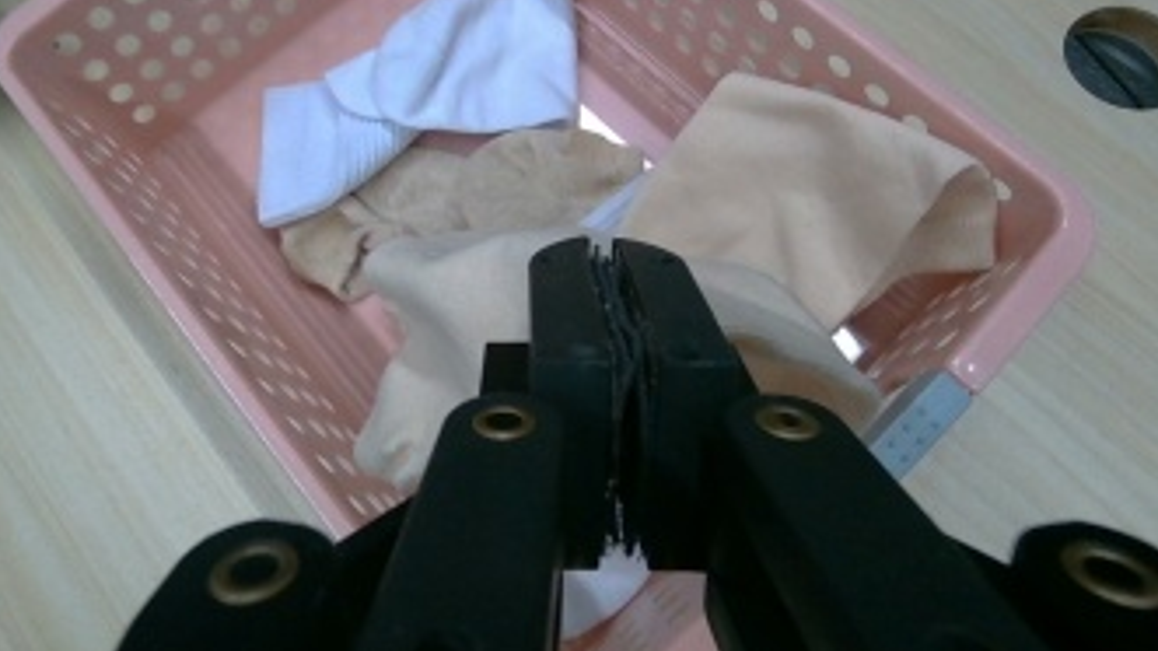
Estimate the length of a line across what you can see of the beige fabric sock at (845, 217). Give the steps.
Real span ≈ 9.8 cm
Endpoints: (678, 139), (960, 271)
Span in pixels = √((960 - 678)² + (271 - 139)²) = 311 px
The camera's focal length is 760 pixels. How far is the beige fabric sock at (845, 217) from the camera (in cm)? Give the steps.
Depth = focal length · real span / span in pixels = 760 · 9.8 / 311 = 23.9 cm
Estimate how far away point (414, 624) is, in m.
0.049
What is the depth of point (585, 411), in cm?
8.0
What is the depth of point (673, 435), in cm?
7.8
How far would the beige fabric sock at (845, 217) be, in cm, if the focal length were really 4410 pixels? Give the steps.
Depth = focal length · real span / span in pixels = 4410 · 9.8 / 311 = 139.0 cm
